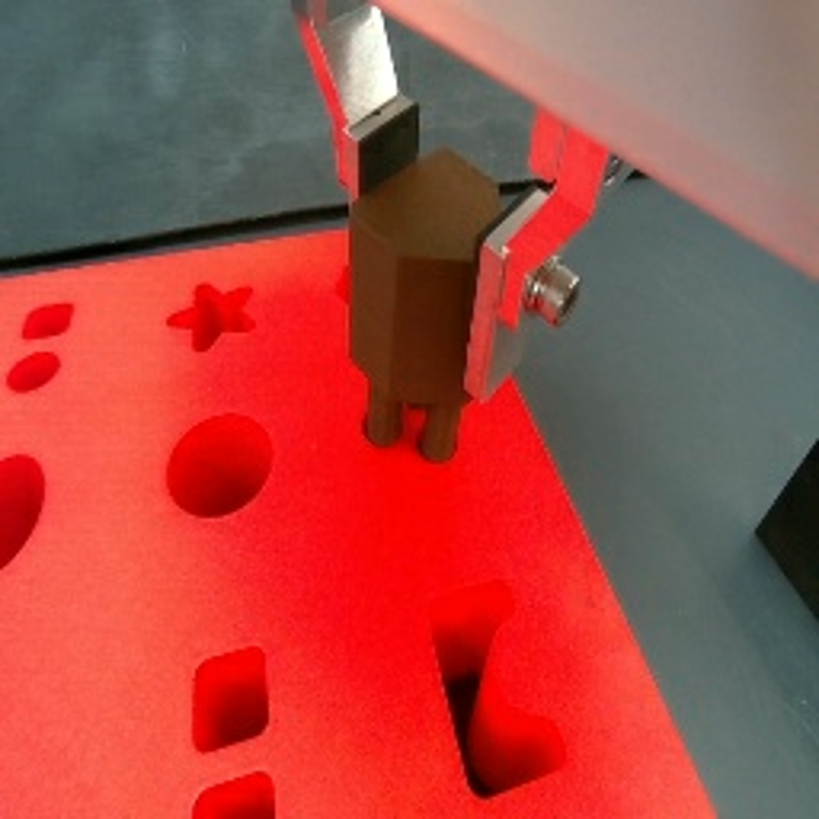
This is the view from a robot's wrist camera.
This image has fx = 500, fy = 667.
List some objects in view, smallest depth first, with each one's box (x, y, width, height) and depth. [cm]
- red foam board: [0, 234, 713, 585], 14.4 cm
- black block: [758, 441, 61, 176], 20.8 cm

